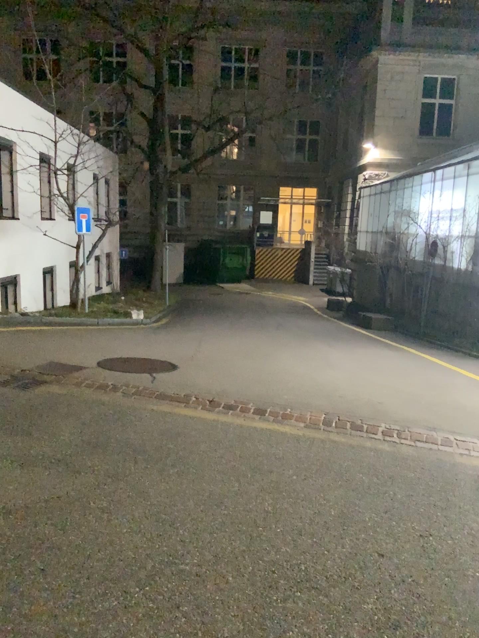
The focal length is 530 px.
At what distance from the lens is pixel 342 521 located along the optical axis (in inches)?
125

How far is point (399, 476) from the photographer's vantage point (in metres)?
3.84

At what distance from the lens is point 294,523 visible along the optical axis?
3111 mm

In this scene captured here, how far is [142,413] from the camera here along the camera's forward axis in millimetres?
4754

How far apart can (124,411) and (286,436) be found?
1466mm

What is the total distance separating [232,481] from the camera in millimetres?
3605

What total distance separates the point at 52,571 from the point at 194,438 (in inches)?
73.4

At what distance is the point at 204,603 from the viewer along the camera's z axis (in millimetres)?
2396

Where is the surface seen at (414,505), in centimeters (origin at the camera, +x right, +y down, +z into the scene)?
(113, 125, 342)

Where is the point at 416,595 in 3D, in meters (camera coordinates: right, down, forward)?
(0.86, 1.37, 2.56)

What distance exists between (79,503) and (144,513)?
15.6 inches

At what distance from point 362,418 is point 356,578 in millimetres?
2332

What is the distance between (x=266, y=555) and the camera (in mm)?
2781

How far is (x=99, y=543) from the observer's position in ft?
9.10

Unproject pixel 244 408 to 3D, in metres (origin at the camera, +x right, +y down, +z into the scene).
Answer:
(0.06, 0.91, 4.99)

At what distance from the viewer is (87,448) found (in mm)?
3916
